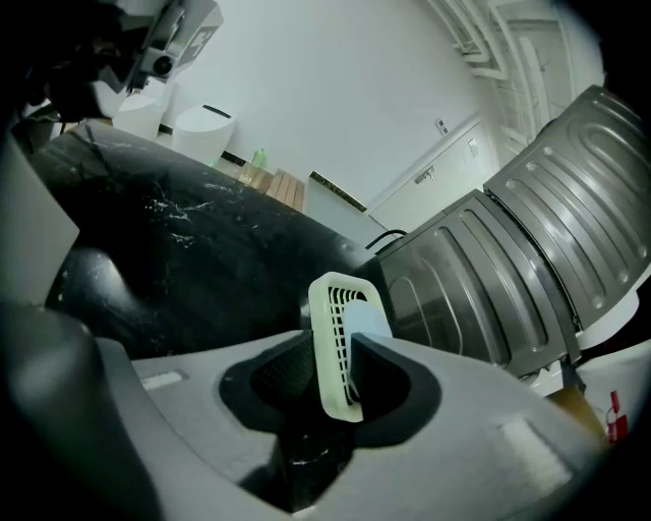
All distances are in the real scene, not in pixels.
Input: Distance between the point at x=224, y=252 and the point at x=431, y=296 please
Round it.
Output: I get 50 centimeters.
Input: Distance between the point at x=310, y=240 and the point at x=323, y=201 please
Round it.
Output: I get 175 centimeters.
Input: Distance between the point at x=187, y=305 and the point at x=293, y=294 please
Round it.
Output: I get 8 centimeters.
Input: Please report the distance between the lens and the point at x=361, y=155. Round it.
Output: The camera is 164 centimeters from the point at x=361, y=155.
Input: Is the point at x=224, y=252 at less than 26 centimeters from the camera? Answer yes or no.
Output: yes
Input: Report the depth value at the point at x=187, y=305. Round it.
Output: About 7 centimeters.
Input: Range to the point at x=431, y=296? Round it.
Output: The depth is 40 centimeters.
